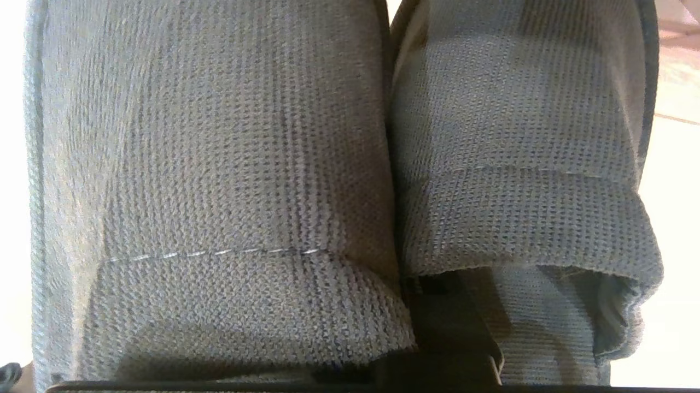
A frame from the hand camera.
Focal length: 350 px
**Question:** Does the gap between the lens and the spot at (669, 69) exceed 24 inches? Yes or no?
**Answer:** No

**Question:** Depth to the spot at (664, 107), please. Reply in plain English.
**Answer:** From the lens, the spot at (664, 107) is about 28.6 centimetres away.

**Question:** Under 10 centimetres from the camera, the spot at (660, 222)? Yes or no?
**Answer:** No

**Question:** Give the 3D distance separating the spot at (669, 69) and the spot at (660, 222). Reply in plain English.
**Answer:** The Euclidean distance from the spot at (669, 69) to the spot at (660, 222) measures 13.4 centimetres.

